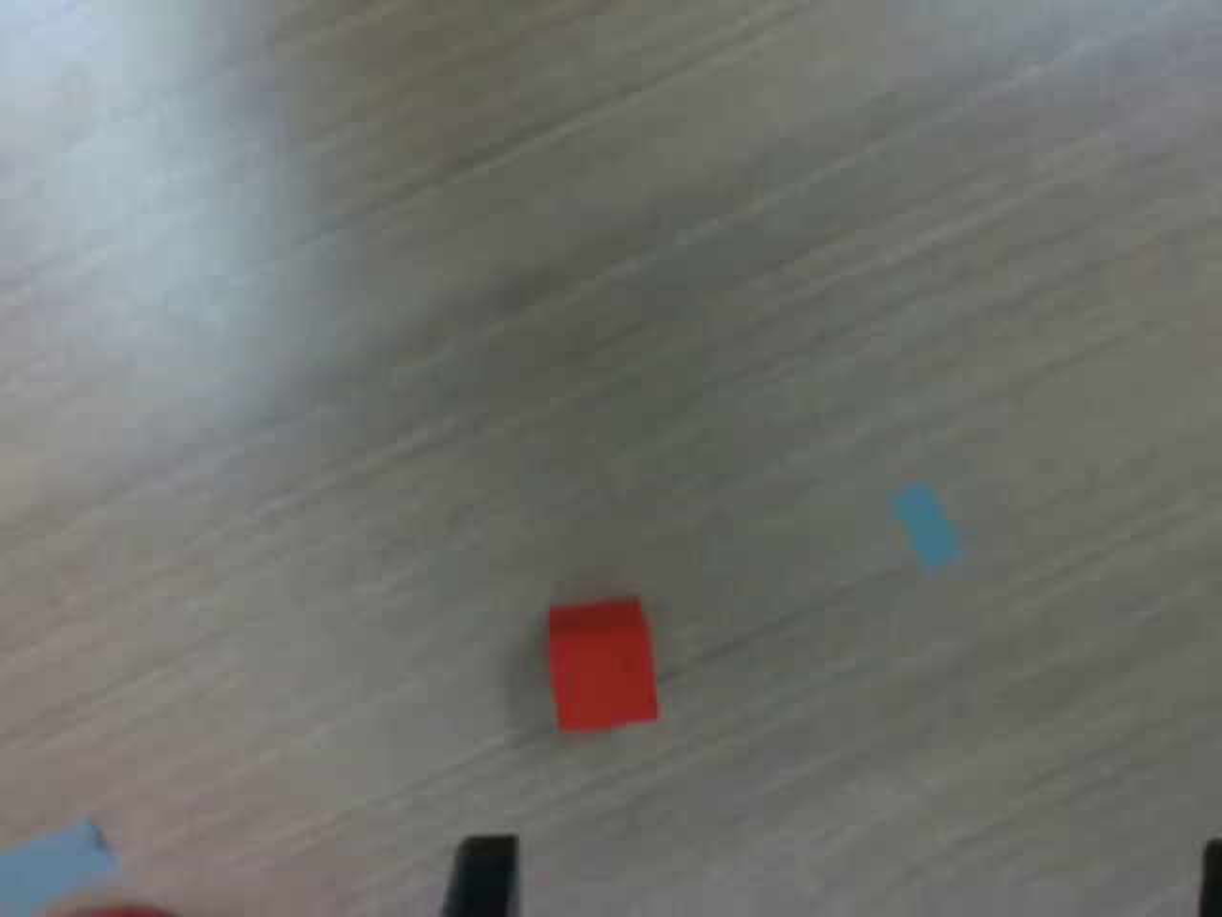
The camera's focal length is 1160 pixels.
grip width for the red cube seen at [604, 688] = 1 inch.
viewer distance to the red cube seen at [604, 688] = 11 inches.
